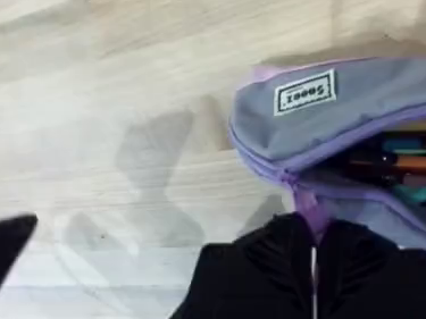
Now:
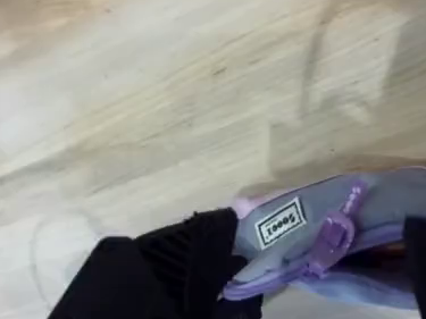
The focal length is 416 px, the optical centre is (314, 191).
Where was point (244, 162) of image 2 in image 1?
[280, 39]
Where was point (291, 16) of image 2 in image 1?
out of view
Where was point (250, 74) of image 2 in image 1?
out of view
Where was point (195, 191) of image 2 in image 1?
[221, 66]
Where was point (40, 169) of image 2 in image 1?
[46, 21]
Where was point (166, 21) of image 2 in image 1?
out of view
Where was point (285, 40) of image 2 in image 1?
out of view
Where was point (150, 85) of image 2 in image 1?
out of view
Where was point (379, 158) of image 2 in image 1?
out of view
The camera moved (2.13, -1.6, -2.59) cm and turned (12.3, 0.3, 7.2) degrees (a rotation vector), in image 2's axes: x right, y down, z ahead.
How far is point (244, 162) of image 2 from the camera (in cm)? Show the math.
Match in image 1: (280, 39)
Lens distortion: small
Without the rotation = (280, 39) rotated by (-12.3, -0.3, -7.2) degrees = (267, 139)
Shift in x = 267 − 244 = 23 px
Pixels from centre = 267 − 314 = -47 px
Depth = (focal length × move right − pixels from centre × move ahead) ÷ shift = (416 × 2.13 − (-47) × (-2.59)) ÷ 23 = (886.08 − 121.73) ÷ 23 = 764.35 ÷ 23 = 33.2 cm
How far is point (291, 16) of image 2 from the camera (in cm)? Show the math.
Match in image 1: out of view, so can't triangulate
Estimated depth ≈ 29.2 cm
